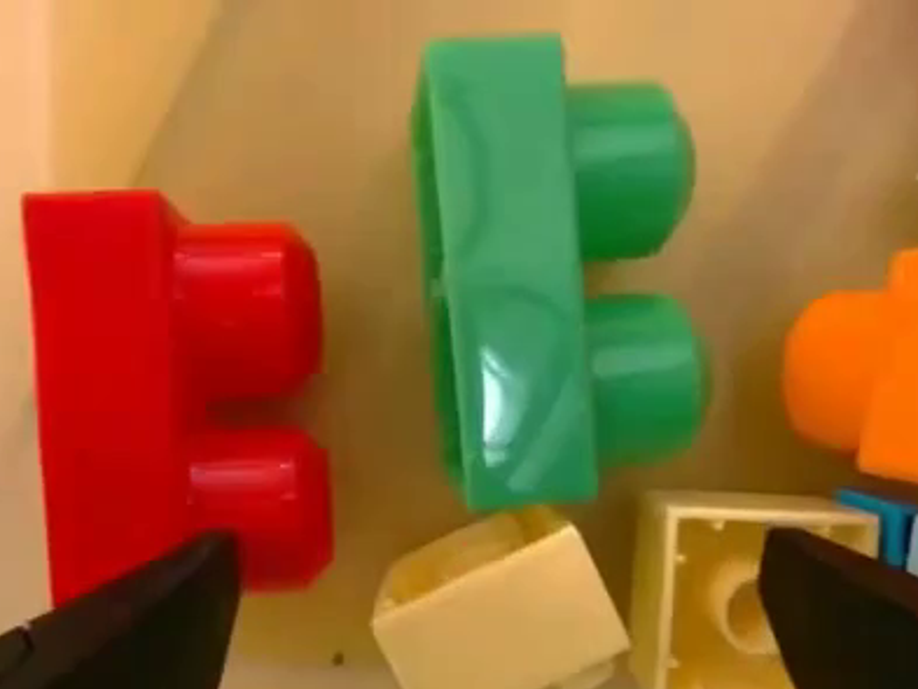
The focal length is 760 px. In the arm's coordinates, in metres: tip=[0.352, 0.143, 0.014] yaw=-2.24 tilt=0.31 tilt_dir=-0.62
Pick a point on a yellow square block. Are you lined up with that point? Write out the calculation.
Yellow square block: pixel (501, 629)
Going straight down, the gripper lands at: (506, 559)
Offset right in the image ≈ -0.001 m
Offset up in the image ≈ -0.008 m
Image right, in the arm's axes = (cos(yaw), sin(yaw)) = (cos(-2.24), sin(-2.24)) = (-0.620, -0.784)
Image up, in the arm's axes = (-sin(yaw), cos(yaw)) = (0.784, -0.620)
Move = offset right · image right + offset up · image up = -0.001 · (-0.620, -0.784) + (-0.008) · (0.784, -0.620) = (-0.006, 0.006) m
Goal = tip + move = (0.352, 0.143) + (-0.006, 0.006) = (0.346, 0.149) m
Length of the move = √((-0.006)² + 0.006²) = 0.008 m
Lined up (within 0.02 m)? 0.008 < 0.02, so yes
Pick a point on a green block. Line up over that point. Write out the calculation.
Green block: pixel (552, 162)
Going straight down, the gripper lands at: (506, 559)
Offset right in the image ≈ 0.007 m
Offset up in the image ≈ 0.056 m
Image right, in the arm's axes = (cos(yaw), sin(yaw)) = (cos(-2.24), sin(-2.24)) = (-0.620, -0.784)
Image up, in the arm's axes = (-sin(yaw), cos(yaw)) = (0.784, -0.620)
Move = offset right · image right + offset up · image up = 0.007 · (-0.620, -0.784) + 0.056 · (0.784, -0.620) = (0.040, -0.040) m
Goal = tip + move = (0.352, 0.143) + (0.040, -0.040) = (0.392, 0.103) m
Length of the move = √(0.040² + (-0.040)²) = 0.057 m
Lined up before the move (within 0.02 m)? 0.057 ≥ 0.02, so no
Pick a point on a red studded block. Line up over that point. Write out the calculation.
Red studded block: pixel (174, 302)
Going straight down, the gripper lands at: (506, 559)
Offset right in the image ≈ -0.048 m
Offset up in the image ≈ 0.038 m
Image right, in the arm's axes = (cos(yaw), sin(yaw)) = (cos(-2.24), sin(-2.24)) = (-0.620, -0.784)
Image up, in the arm's axes = (-sin(yaw), cos(yaw)) = (0.784, -0.620)
Move = offset right · image right + offset up · image up = -0.048 · (-0.620, -0.784) + 0.038 · (0.784, -0.620) = (0.060, 0.014) m
Goal = tip + move = (0.352, 0.143) + (0.060, 0.014) = (0.412, 0.157) m
Length of the move = √(0.060² + 0.014²) = 0.062 m
Lined up before the move (within 0.02 m)? 0.062 ≥ 0.02, so no
